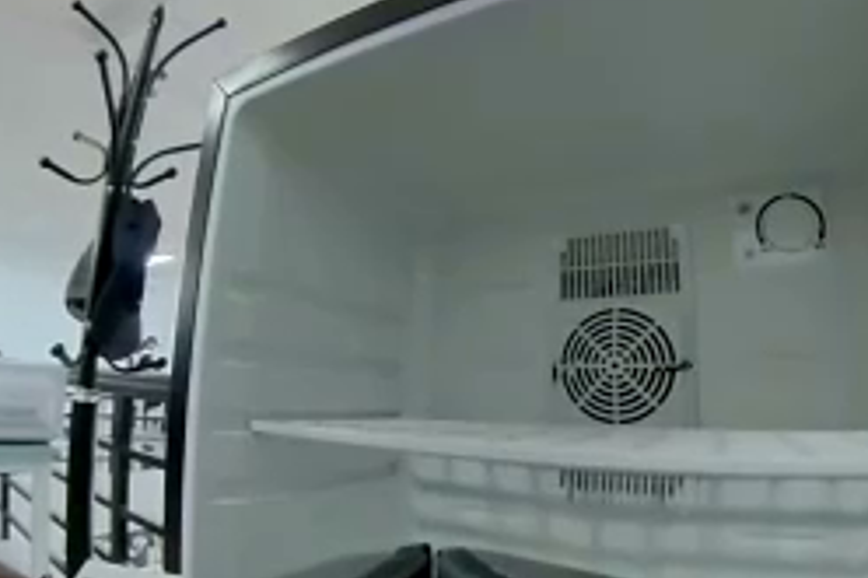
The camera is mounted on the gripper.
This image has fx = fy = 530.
the round fan vent at 621,366 span across: 8.2 centimeters
the round fan vent at 621,366 distance to camera: 35.9 centimeters
estimated 3D distance, the round fan vent at 621,366 to the coat rack at 124,176: 94.8 centimeters
sensor-to-coat rack at 124,176 distance: 91.8 centimeters
